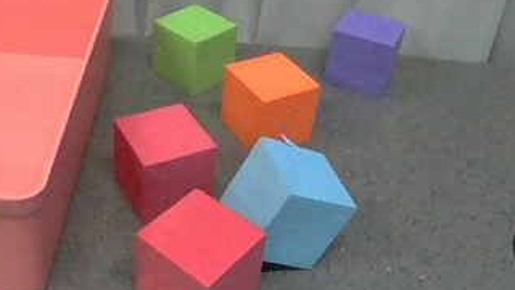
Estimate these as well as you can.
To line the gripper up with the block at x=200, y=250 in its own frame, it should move 0.001 m to the right and 0.207 m down.
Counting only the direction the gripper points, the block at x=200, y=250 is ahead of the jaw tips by 0.215 m.
